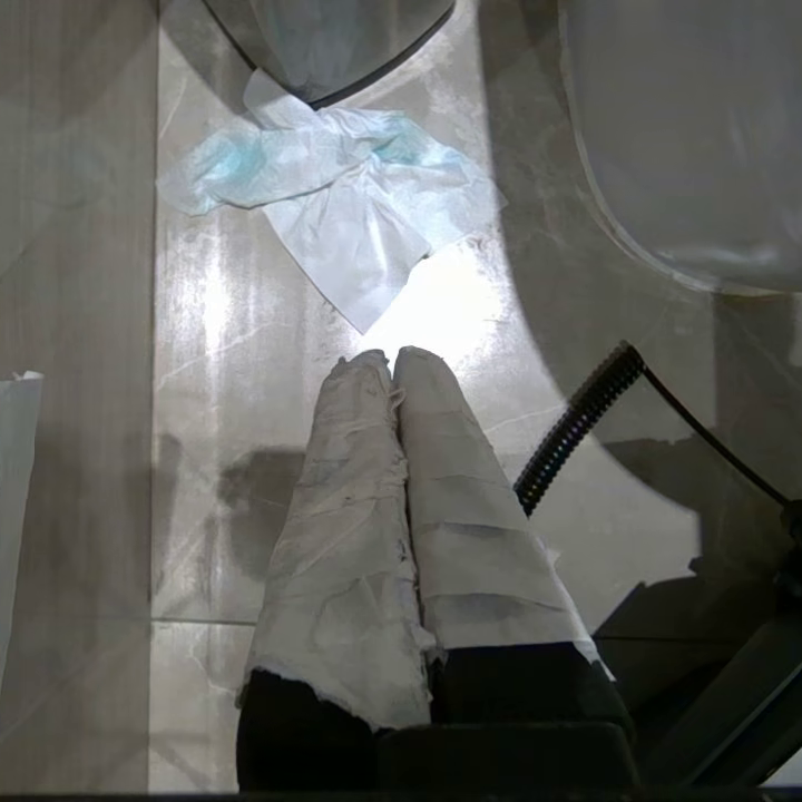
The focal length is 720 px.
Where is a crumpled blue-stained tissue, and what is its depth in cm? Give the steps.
Location: (342, 189)
Edges: (288, 253), (382, 111)
Size in the image = sqrt((382 - 288)^2 + (253 - 111)^2) = 170 px
True size ≈ 13.9 cm
Depth = focal length * true size / size in the image = 720 * 13.9 / 170 = 58.9 cm
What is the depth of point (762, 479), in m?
0.591
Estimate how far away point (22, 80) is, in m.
0.371
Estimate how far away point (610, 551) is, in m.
0.601
